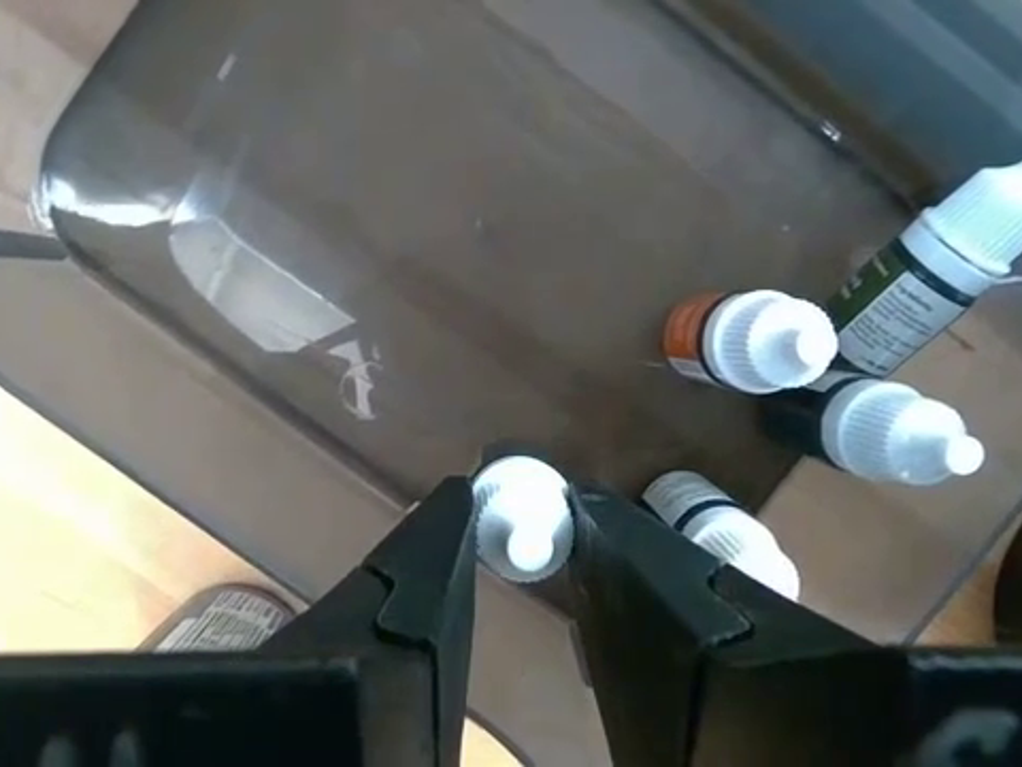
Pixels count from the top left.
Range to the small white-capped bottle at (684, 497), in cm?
13.9 cm
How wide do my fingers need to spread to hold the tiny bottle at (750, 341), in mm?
17 mm
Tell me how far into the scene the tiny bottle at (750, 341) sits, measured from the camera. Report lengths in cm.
11.1 cm
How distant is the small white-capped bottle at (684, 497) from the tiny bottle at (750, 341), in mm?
41 mm
